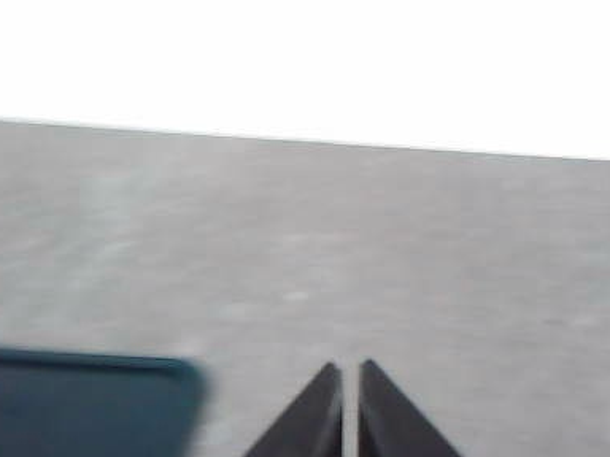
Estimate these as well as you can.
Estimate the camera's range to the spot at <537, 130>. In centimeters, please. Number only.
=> 72.4
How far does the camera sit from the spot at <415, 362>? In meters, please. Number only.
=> 0.467
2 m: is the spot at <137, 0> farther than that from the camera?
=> No.
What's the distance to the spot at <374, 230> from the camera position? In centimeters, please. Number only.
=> 60.9
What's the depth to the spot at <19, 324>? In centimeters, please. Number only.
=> 49.4
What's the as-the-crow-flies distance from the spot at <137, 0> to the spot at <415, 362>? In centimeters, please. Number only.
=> 46.1
